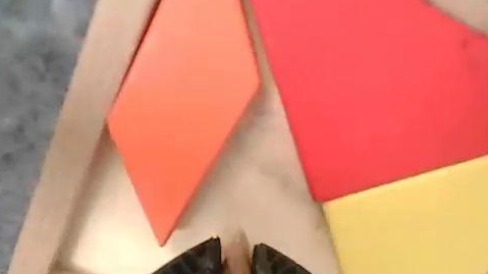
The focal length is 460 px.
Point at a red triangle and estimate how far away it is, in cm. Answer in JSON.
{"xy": [389, 71], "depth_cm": 9.7}
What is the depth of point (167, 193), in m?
0.110
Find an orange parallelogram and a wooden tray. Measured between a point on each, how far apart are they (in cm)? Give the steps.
Orange parallelogram: at (186, 91), depth ≈ 10.0 cm
Wooden tray: at (74, 152), depth ≈ 10.8 cm
Offset in the image plane ≈ 3.0 cm
Depth offset = 10.8 − 10.0 = 0.8 cm
Total distance = √(offset in the image plane² + depth offset²) = √(3.0² + 0.8²) = 3.1 cm
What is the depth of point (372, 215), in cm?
11.3
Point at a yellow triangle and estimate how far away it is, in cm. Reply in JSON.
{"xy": [430, 244], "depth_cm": 11.7}
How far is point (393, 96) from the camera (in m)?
0.099
